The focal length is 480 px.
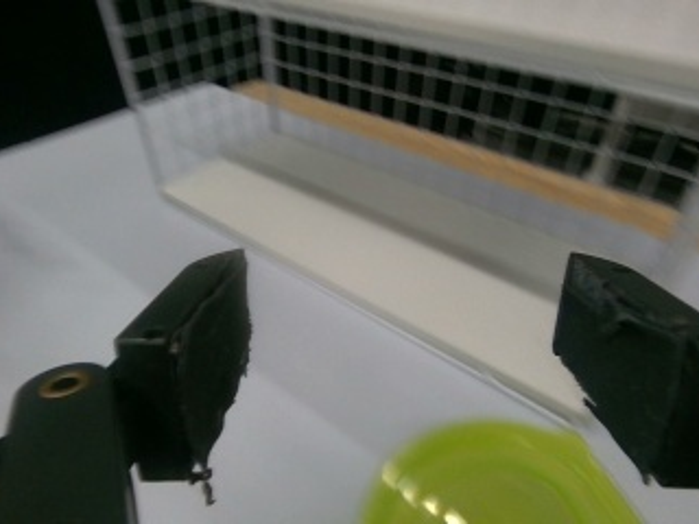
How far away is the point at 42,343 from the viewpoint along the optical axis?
31.7 centimetres

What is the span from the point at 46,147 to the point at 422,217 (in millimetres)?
433

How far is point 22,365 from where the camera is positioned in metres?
0.30

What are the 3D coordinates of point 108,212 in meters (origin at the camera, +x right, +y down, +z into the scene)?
(-0.221, -0.045, 0.437)

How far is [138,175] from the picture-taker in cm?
48.8

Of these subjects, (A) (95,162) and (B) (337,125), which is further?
(B) (337,125)

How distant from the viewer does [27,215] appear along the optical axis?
1.422 feet

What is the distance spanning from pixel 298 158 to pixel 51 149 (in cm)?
28.3

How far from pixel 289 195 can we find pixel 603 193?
32.7cm

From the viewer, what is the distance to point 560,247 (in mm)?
376

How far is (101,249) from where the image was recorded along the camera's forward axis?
0.40 metres

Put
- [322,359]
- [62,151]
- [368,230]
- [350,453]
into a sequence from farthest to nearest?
1. [62,151]
2. [368,230]
3. [322,359]
4. [350,453]

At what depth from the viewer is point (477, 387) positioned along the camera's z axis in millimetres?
293

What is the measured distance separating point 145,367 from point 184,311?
0.01 metres

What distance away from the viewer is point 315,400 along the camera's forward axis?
0.29 metres

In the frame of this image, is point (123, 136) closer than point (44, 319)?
No

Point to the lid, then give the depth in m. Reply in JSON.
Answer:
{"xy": [499, 479], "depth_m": 0.190}

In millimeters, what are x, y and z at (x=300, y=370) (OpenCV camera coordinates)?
(-31, 69, 303)
